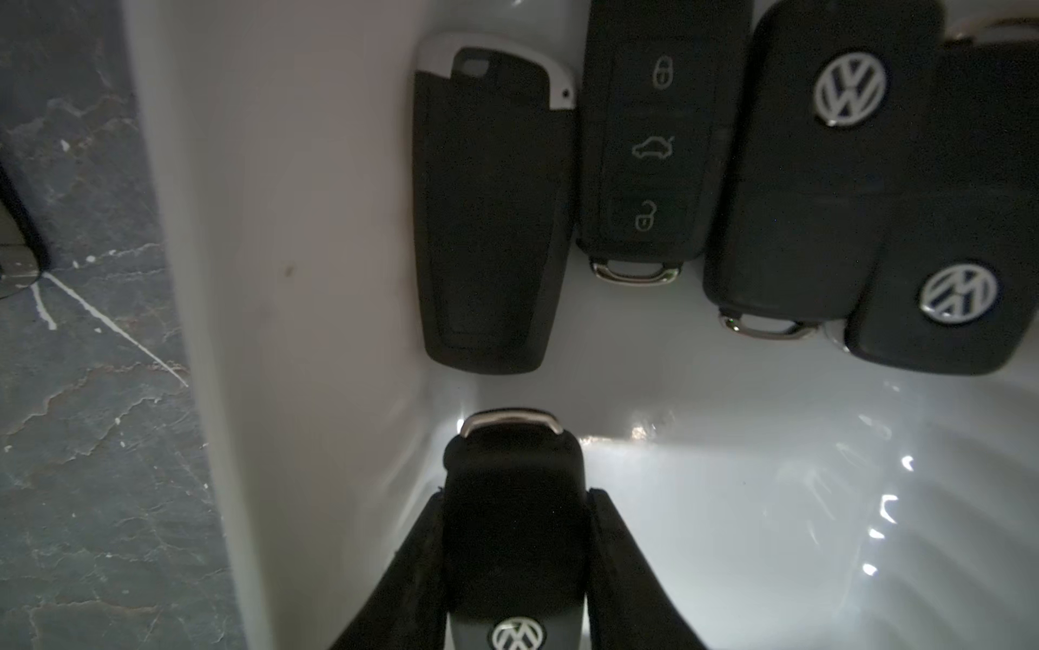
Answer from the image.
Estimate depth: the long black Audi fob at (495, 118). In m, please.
~0.081 meters

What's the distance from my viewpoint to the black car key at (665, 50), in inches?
~2.9 inches

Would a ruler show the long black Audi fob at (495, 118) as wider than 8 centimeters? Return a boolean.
False

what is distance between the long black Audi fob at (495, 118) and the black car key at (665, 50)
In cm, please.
~3.6 centimeters

